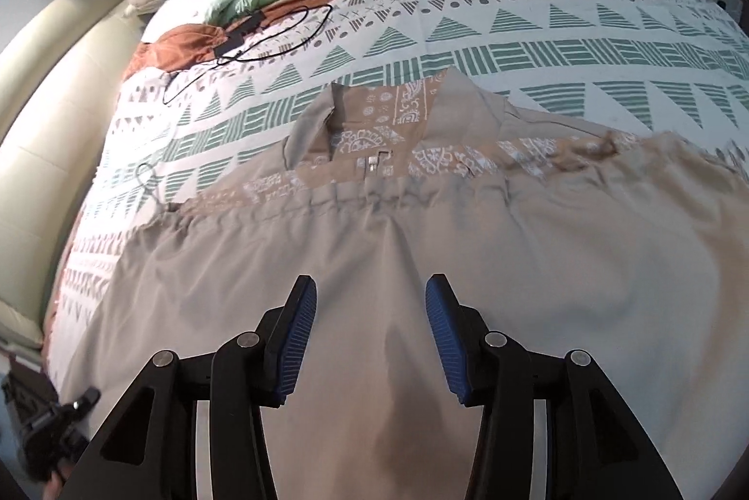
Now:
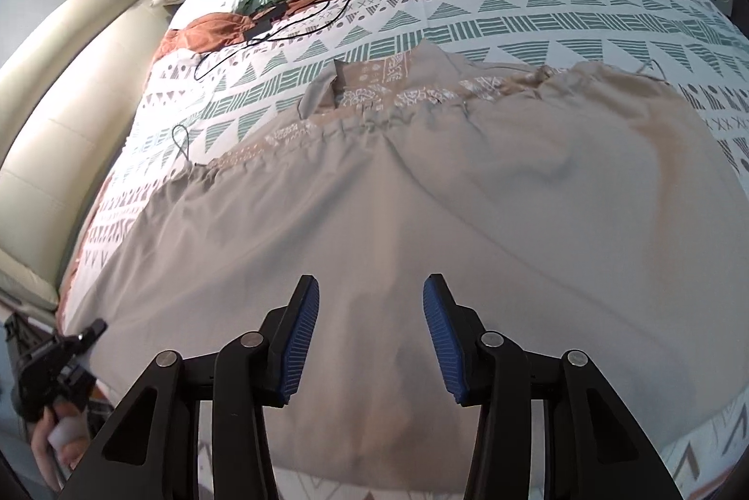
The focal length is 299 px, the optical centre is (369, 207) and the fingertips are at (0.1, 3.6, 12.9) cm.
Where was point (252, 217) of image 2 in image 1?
[225, 305]
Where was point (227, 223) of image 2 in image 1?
[199, 306]
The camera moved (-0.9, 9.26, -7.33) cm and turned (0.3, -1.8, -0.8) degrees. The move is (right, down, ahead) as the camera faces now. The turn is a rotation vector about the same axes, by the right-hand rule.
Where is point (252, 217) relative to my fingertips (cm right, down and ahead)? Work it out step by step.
In image 1: (225, 305)
Lens distortion: too large to triangulate
Depth by eye ≈ 29.5 cm
Right of the camera ≈ -12.2 cm
Down from the camera ≈ 1.1 cm
From the fingertips = (right, down, depth) − fingertips = (-12.2, 1.1, 29.5) − (0.1, 3.6, 12.9) = (-12.3, -2.5, 16.6) cm
If I closed now, would that point be between the fingertips? no
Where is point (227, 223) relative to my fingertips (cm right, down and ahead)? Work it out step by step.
In image 1: (199, 306)
Lens distortion: too large to triangulate
Depth by eye ≈ 30.4 cm
Right of the camera ≈ -15.6 cm
Down from the camera ≈ 1.8 cm
From the fingertips = (right, down, depth) − fingertips = (-15.6, 1.8, 30.4) − (0.1, 3.6, 12.9) = (-15.7, -1.8, 17.5) cm
If I closed now, would that point be between the fingertips? no
